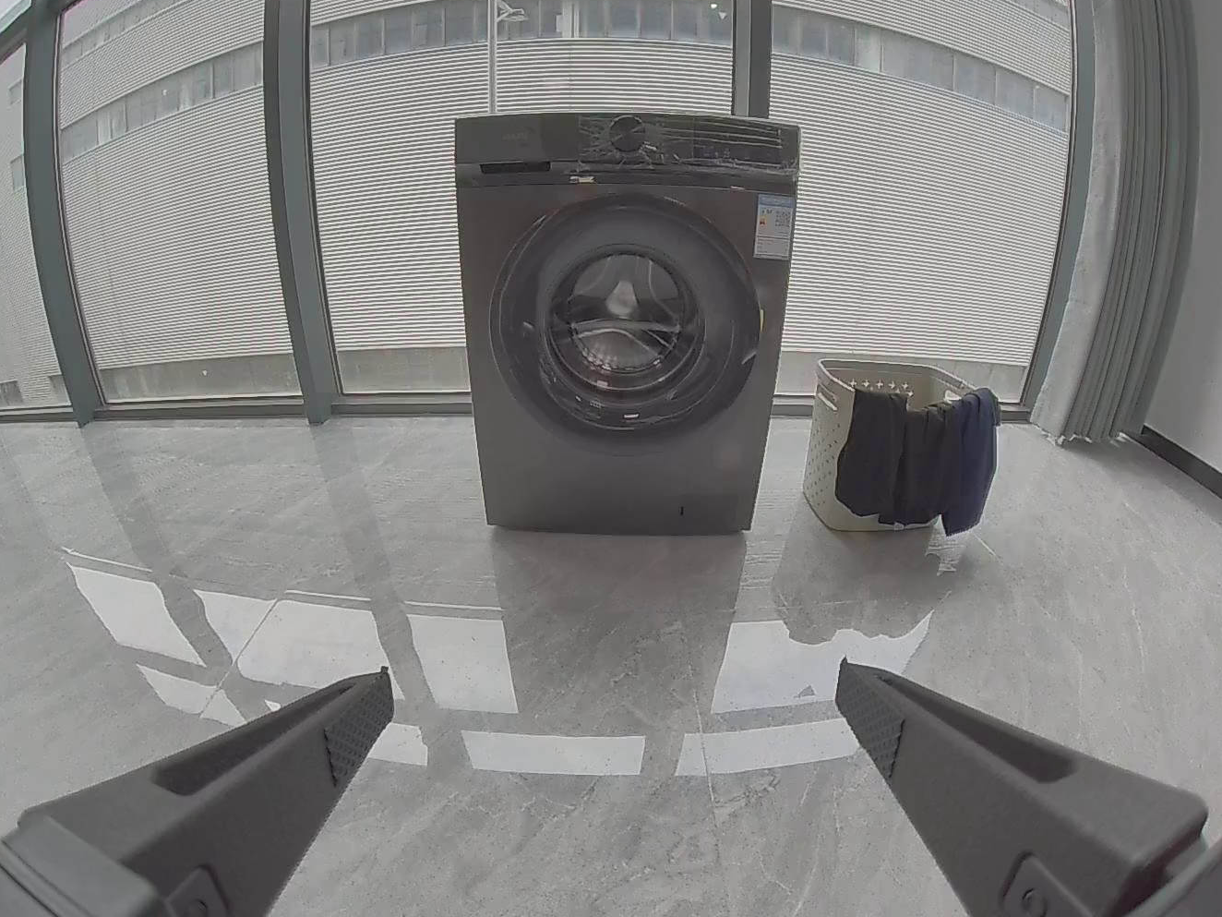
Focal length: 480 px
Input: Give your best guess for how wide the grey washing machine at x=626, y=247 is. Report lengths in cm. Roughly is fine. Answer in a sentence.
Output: The true width of the grey washing machine at x=626, y=247 is 58cm.
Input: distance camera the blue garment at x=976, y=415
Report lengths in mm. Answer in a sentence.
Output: The camera sees the blue garment at x=976, y=415 at a depth of 873mm.
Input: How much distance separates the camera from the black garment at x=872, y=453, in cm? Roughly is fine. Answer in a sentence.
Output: The distance from the camera to the black garment at x=872, y=453 is 90cm.
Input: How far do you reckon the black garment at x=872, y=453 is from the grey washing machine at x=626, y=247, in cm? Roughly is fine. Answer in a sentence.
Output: Measured in 3D, the distance from the black garment at x=872, y=453 to the grey washing machine at x=626, y=247 is 63cm.
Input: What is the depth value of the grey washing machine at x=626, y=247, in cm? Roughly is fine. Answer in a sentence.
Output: Relative to the camera, the grey washing machine at x=626, y=247 sits at a depth of 79cm.
